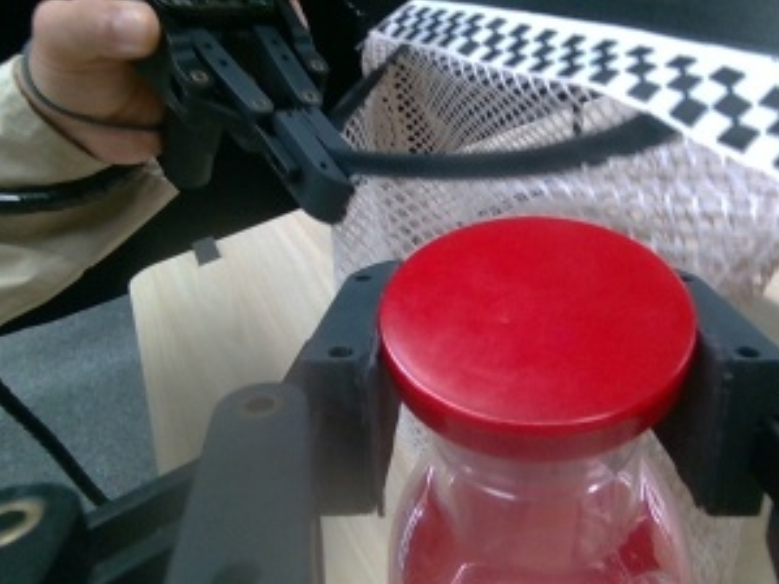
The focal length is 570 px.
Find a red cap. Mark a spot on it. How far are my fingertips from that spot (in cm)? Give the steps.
Where the fingertips would meet: pixel (512, 314), depth ≈ 11.2 cm
Red cap: pixel (535, 319), depth ≈ 7.8 cm
Ahead = object depth - fingertip depth = 7.8 - 11.2 = -3.4 cm
Right of the fingertips ≈ 0.0 cm
Down from the fingertips ≈ -0.2 cm
Distance = √(ahead² + right² + down²) = √((-3.4)² + 0.0² + (-0.2)²) = 3.4 cm
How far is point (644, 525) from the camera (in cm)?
8.5
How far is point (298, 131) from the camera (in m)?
0.21
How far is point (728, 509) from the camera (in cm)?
7.8
